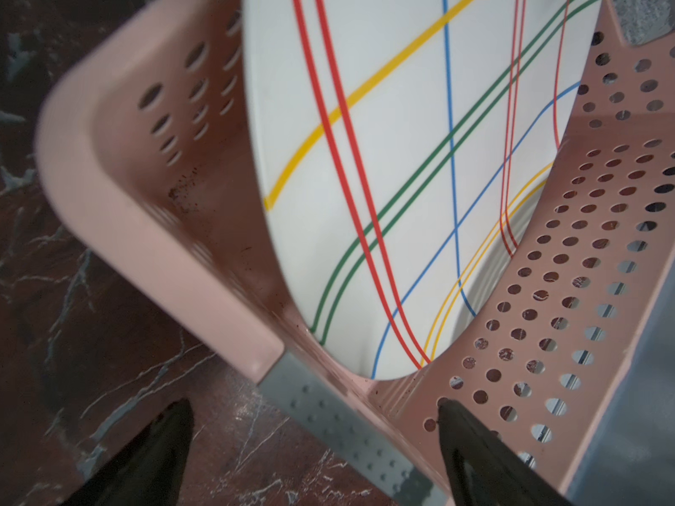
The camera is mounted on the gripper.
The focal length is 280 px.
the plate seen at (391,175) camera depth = 10.0 cm.
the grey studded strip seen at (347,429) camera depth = 7.6 cm.
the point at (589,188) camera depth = 21.9 cm.
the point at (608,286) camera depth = 17.5 cm.
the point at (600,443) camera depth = 32.1 cm.
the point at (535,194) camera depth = 19.6 cm.
